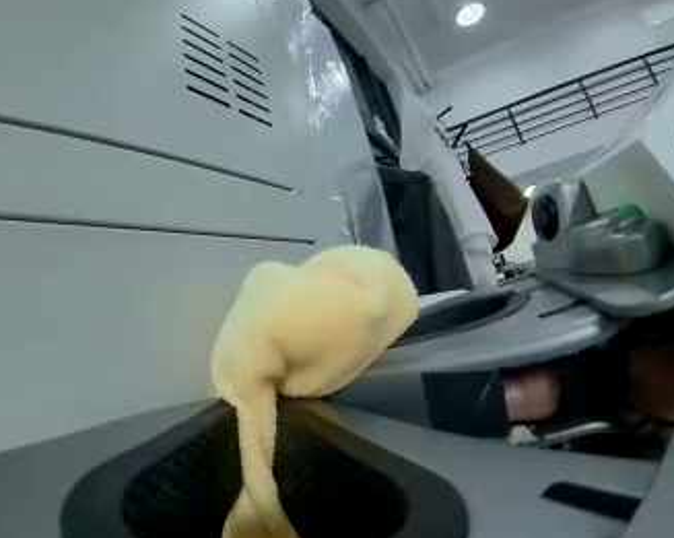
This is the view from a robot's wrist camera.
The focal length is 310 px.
depth of the spot at pixel [462, 1]
Give it in millimetres. Digits only.
Answer:
3802
What distance is the spot at pixel [227, 464] from the camera at? Give it in millimetres. Digits only.
Answer:
95
Now find how far the spot at pixel [5, 58] is from the spot at pixel [227, 464]. Give it in millimetres. Digits only.
Answer:
157
For this image, determine the depth of the spot at pixel [413, 487]. Give it in millimetres. Digits only.
Answer:
61
Estimate the distance between the camera and the spot at pixel [190, 479]. Give it in millimetres. Digits only.
Answer:
73
Please tell me the depth of the spot at pixel [5, 58] as seen from the camera. Give it in millimetres. Digits only.
Answer:
49
Let me know whether the spot at pixel [36, 149] is farther from the camera than 33 mm. Return a boolean.
Answer:
True
